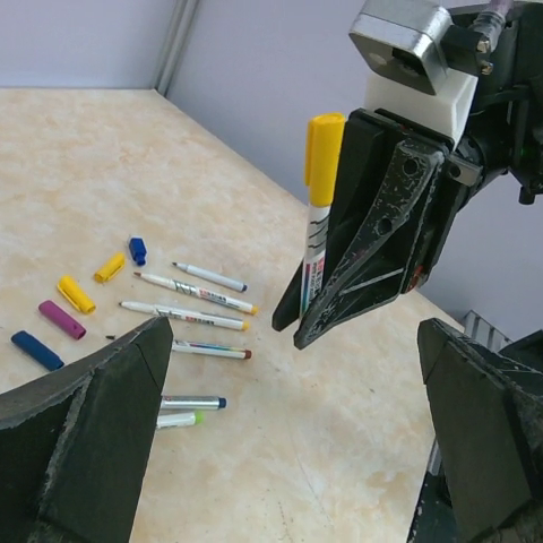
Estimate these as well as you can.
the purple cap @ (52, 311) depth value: 36.2 cm
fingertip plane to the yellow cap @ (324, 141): 7.1 cm
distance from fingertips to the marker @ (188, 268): 36.1 cm
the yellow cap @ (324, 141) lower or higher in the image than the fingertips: higher
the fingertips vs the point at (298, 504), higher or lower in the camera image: higher
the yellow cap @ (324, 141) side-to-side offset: 1.1 cm right
